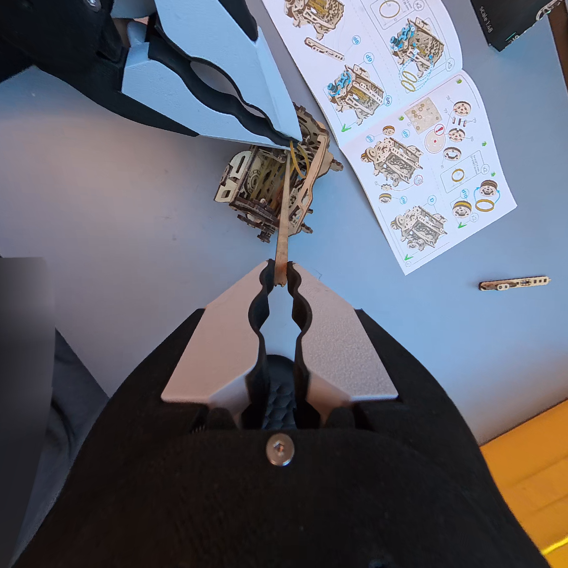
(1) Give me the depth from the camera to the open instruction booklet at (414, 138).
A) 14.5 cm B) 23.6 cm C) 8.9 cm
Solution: B
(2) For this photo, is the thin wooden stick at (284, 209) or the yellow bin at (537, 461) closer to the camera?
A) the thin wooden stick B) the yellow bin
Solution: A
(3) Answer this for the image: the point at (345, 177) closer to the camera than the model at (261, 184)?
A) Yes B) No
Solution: B
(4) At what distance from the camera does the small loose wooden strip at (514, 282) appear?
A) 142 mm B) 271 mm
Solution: B
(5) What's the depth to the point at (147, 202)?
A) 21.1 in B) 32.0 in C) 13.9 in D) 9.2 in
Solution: D
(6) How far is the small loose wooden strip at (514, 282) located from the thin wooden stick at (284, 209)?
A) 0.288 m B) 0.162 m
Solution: A
